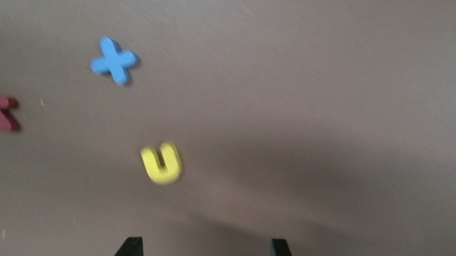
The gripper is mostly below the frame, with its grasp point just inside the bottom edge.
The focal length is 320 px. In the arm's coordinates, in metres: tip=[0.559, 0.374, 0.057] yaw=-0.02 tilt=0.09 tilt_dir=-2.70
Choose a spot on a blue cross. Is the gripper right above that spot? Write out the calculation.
Blue cross: at (115, 61)
Spot straight below the gripper: (221, 207)
Offset right in the picture: about -0.065 m
Offset up in the picture: about 0.104 m
Picture right, in the arm's axes = (cos(yaw), sin(yaw)) = (cos(-0.02), sin(-0.02)) = (1.000, -0.020)
Picture up, in the arm's axes = (-sin(yaw), cos(yaw)) = (0.020, 1.000)
Move = offset right * picture right + offset up * picture up = -0.065 * (1.000, -0.020) + 0.104 * (0.020, 1.000) = (-0.063, 0.105) m
Target = tip + move = (0.559, 0.374) + (-0.063, 0.105) = (0.496, 0.479) m
Length of the move = sqrt((-0.063)^2 + 0.105^2) = 0.122 m
Lined up (within 0.02 m)? 0.122 >= 0.02, so no
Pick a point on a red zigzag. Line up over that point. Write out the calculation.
Red zigzag: at (0, 114)
Spot straight below the gripper: (221, 207)
Offset right in the picture: about -0.149 m
Offset up in the picture: about 0.070 m
Picture right, in the arm's axes = (cos(yaw), sin(yaw)) = (cos(-0.02), sin(-0.02)) = (1.000, -0.020)
Picture up, in the arm's axes = (-sin(yaw), cos(yaw)) = (0.020, 1.000)
Move = offset right * picture right + offset up * picture up = -0.149 * (1.000, -0.020) + 0.070 * (0.020, 1.000) = (-0.148, 0.073) m
Target = tip + move = (0.559, 0.374) + (-0.148, 0.073) = (0.411, 0.447) m
Length of the move = sqrt((-0.148)^2 + 0.073^2) = 0.165 m
Lined up to begin with (within 0.02 m)? 0.165 >= 0.02, so no
